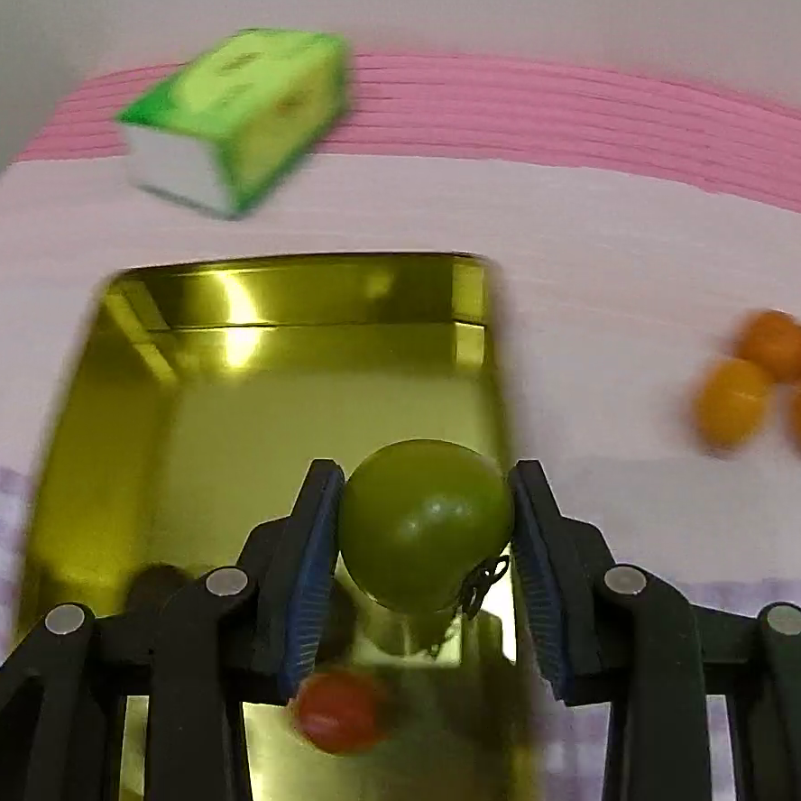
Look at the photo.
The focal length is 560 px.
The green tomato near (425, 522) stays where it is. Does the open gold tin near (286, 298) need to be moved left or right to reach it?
right
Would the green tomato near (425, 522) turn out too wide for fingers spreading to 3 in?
no
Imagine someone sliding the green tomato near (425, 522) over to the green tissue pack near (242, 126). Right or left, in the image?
left
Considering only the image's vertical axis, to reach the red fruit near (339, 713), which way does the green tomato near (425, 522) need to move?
down
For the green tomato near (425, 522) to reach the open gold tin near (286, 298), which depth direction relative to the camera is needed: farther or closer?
farther
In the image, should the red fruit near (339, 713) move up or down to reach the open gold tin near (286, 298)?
up
